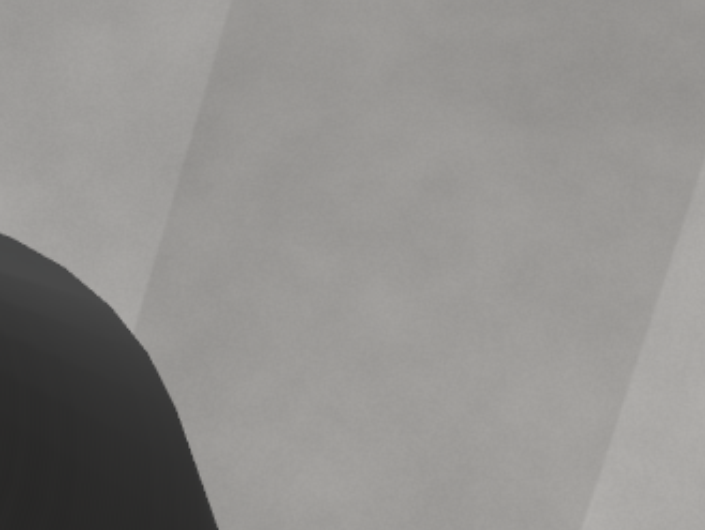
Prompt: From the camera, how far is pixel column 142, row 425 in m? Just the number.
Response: 0.27

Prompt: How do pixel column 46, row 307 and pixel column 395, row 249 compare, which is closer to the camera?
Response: pixel column 46, row 307

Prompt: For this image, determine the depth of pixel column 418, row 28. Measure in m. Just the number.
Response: 0.59

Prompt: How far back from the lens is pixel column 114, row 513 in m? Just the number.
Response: 0.26

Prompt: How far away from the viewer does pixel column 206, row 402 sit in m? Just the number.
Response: 0.54

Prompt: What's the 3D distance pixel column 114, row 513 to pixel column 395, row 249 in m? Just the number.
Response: 0.30

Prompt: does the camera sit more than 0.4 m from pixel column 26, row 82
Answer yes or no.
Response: Yes

